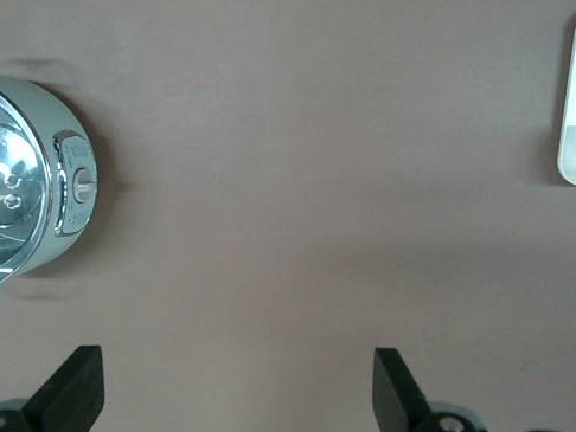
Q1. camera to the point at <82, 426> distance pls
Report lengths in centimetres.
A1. 13.1 centimeters or so.

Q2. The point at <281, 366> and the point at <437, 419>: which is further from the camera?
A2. That would be the point at <281, 366>.

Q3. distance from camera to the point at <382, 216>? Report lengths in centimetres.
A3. Maybe 60.9 centimeters.

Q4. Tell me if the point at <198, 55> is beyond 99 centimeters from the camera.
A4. no

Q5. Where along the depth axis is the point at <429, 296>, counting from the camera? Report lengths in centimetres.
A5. 62.8 centimeters or so.

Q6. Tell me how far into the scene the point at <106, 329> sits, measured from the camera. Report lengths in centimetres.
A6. About 63.7 centimeters from the camera.

